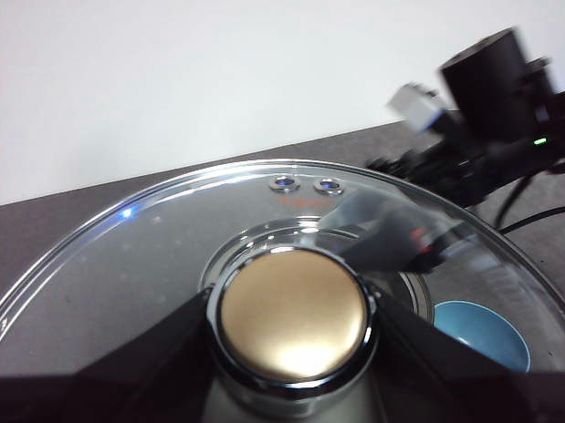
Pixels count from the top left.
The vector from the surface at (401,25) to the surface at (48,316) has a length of 92.6 cm.
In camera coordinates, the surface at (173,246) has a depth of 18.5 cm.
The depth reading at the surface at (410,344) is 9.0 cm.
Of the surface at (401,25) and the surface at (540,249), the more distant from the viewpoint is the surface at (401,25).
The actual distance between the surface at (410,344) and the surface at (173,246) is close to 12.3 cm.
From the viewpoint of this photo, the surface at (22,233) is 68.7 cm away.
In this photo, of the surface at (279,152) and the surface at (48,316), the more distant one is the surface at (279,152).
